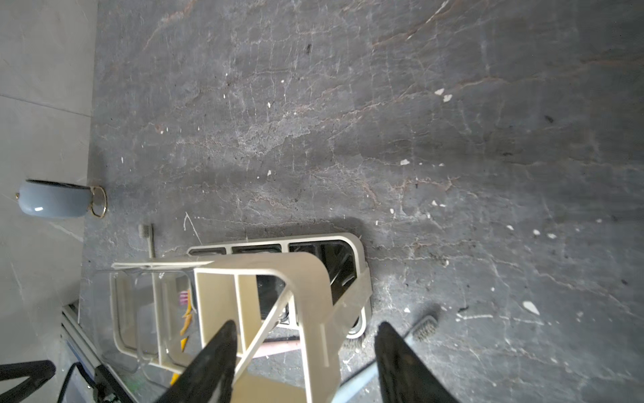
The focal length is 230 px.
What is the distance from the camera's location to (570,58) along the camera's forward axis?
0.14 meters

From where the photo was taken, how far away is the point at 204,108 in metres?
0.30

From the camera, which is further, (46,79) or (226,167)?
(46,79)

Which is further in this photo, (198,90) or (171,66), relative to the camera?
(171,66)

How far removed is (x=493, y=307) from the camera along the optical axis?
15.9 centimetres

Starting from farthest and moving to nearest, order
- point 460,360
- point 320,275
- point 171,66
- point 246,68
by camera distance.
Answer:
point 171,66 → point 246,68 → point 460,360 → point 320,275

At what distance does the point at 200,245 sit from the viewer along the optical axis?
0.30 metres

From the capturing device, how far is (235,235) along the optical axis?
27.4cm

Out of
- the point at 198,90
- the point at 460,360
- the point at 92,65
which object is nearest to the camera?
the point at 460,360

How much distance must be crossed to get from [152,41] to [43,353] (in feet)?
2.43

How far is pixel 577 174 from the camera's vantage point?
139 millimetres

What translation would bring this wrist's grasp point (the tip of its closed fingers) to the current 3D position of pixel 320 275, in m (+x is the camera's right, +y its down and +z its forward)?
(0.005, -0.012, 0.031)

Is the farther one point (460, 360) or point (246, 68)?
point (246, 68)

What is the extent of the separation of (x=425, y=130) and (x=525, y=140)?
0.201 feet

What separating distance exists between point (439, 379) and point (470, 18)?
253mm

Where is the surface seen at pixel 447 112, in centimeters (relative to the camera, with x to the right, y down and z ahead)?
(10.4, -6.3, 17.0)

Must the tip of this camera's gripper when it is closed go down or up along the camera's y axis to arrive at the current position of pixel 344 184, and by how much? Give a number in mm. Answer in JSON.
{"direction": "up", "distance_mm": 65}

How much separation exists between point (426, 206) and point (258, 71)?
0.22 meters

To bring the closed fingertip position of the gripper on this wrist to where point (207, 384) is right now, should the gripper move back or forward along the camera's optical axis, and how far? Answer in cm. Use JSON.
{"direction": "back", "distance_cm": 3.4}

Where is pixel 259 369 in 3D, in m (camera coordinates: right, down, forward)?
(-0.059, 0.180, 0.260)

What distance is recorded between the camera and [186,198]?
0.32m

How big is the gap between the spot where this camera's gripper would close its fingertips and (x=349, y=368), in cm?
15.1

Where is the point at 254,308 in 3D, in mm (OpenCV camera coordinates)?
(-36, 63, 143)

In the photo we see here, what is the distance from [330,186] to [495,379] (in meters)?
0.18

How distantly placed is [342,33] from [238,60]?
0.426 feet

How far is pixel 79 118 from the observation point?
1.661ft

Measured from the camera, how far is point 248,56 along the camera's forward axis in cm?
26.0
